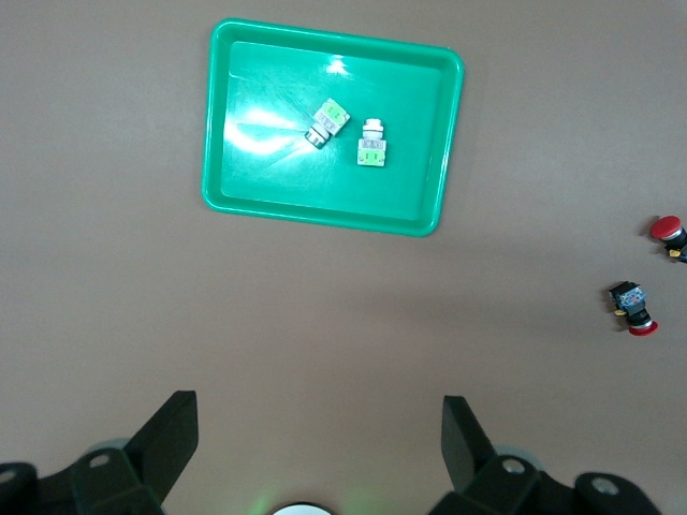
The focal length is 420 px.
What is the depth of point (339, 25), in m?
0.562
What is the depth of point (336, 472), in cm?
70.1
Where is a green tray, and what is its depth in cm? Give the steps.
Position in the image: (273, 72)
Endpoints: (208, 112), (450, 146)
Size in the image = sqrt((450 - 208)**2 + (146 - 112)**2) = 244 px
True size ~ 33.6 cm
Distance from the camera = focal length * true size / size in the image = 420 * 33.6 / 244 = 57.8 cm
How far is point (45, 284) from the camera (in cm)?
62.8
